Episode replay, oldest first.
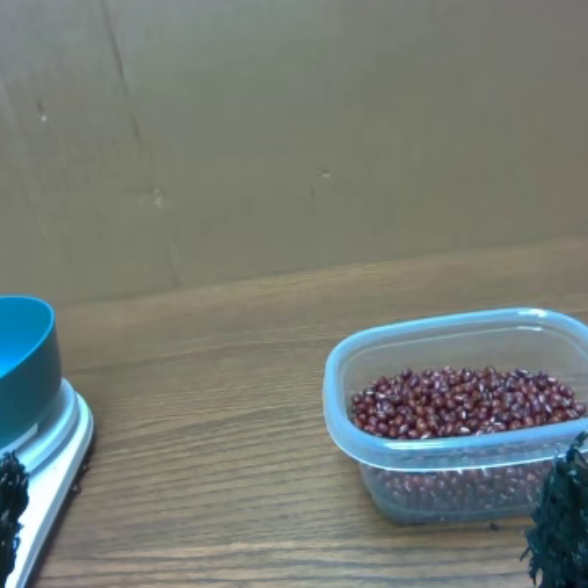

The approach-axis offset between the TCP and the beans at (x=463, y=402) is 18.5 centimetres.
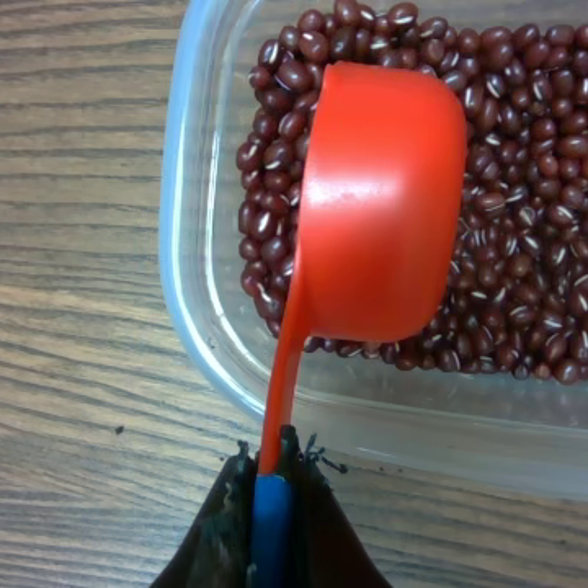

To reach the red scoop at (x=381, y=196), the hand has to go right.
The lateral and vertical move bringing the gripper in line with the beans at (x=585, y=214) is 8.2 centimetres right and 3.0 centimetres up.
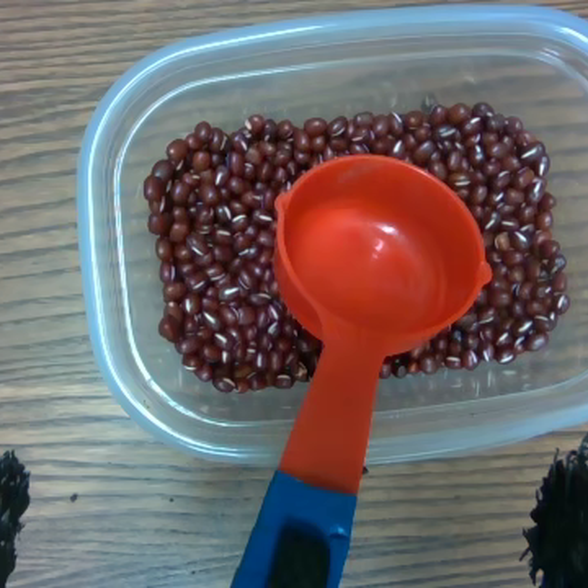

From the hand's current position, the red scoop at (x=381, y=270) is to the right.
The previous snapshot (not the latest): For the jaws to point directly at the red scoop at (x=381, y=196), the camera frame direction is up.
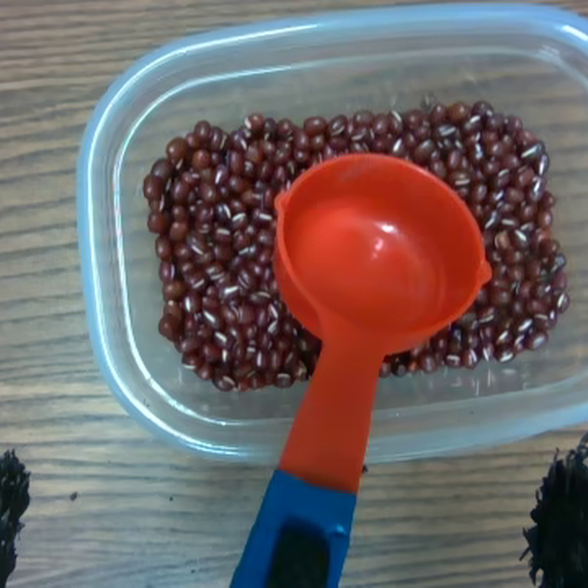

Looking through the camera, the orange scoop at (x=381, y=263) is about 17.6 centimetres away.
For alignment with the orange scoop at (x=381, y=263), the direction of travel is right.
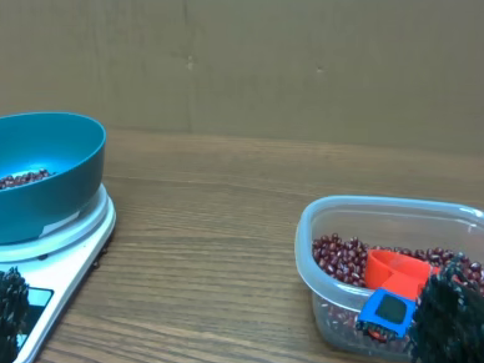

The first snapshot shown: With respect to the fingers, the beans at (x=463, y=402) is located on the right.
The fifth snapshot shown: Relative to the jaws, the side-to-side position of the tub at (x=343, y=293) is 7.3 centimetres right.
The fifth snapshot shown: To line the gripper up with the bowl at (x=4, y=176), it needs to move 23.9 centimetres left.
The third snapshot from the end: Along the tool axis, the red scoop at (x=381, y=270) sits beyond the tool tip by 9.0 centimetres.
